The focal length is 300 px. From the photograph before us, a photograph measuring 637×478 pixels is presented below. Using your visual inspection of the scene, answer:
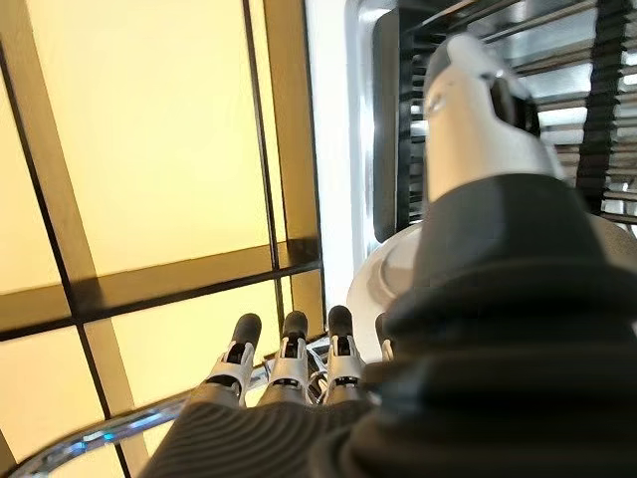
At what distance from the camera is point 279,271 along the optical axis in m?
0.406

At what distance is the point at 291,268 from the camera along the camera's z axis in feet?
1.345
